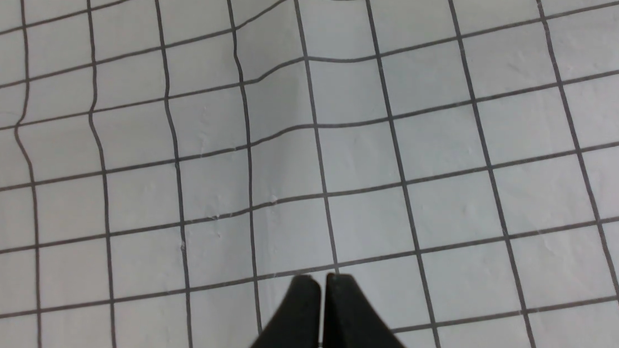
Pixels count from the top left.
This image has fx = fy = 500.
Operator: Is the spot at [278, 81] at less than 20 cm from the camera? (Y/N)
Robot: N
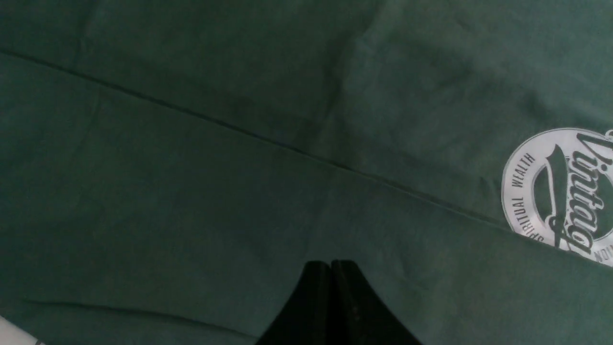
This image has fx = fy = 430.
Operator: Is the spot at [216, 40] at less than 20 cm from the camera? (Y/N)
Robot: N
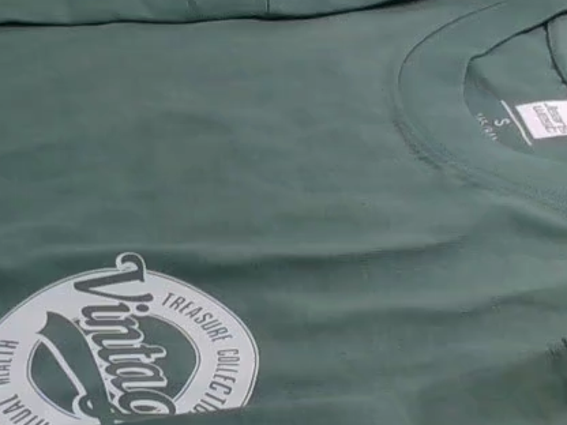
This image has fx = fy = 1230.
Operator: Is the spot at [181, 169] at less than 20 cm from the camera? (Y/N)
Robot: N
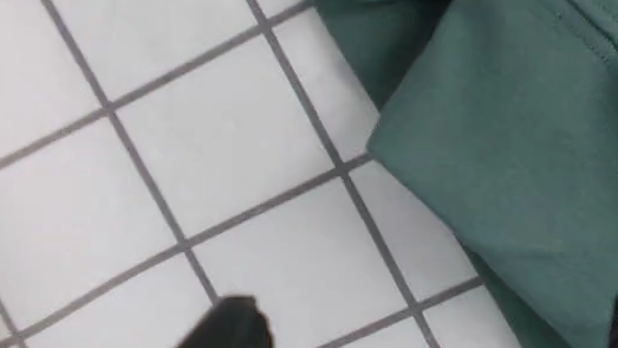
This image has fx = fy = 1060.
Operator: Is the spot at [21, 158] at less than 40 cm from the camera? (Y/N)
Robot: Y
